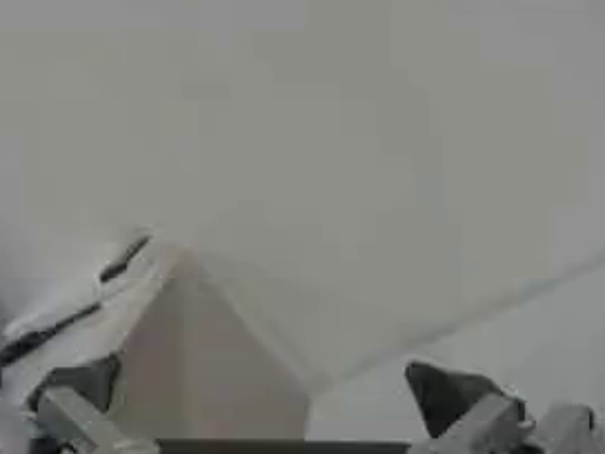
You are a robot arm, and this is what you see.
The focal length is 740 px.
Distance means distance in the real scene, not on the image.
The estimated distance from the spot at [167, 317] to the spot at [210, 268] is 7.5 cm.
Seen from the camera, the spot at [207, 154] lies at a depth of 76.0 cm.
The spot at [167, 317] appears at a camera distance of 81.0 cm.
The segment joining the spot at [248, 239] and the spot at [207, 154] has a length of 9.9 cm.
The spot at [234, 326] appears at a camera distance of 81.0 cm.
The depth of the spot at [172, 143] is 76.4 cm.
